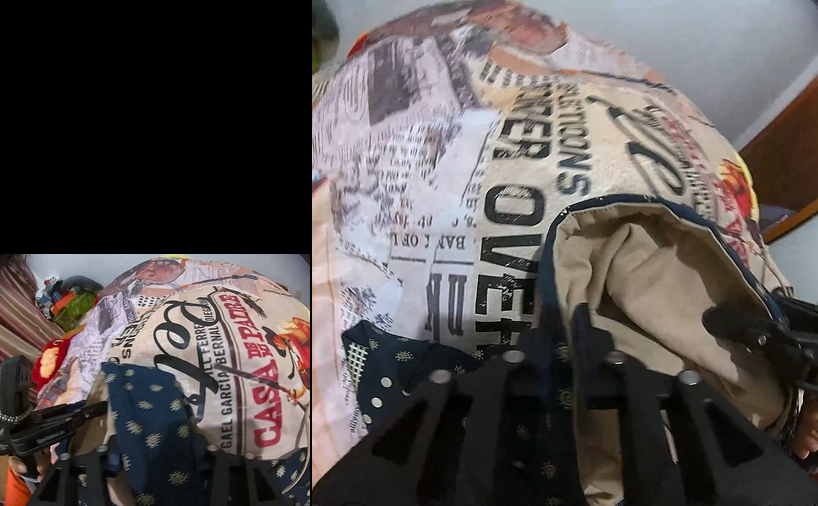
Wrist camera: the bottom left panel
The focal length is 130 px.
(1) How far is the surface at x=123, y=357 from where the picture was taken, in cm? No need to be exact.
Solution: Approximately 21 centimeters.
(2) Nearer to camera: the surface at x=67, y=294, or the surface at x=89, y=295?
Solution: Closer: the surface at x=67, y=294
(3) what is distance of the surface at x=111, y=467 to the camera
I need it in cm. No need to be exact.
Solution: The camera is 7 centimeters from the surface at x=111, y=467.
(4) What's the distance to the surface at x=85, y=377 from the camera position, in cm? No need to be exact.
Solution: 31 centimeters.
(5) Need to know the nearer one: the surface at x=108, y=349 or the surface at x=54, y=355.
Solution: Closer: the surface at x=108, y=349
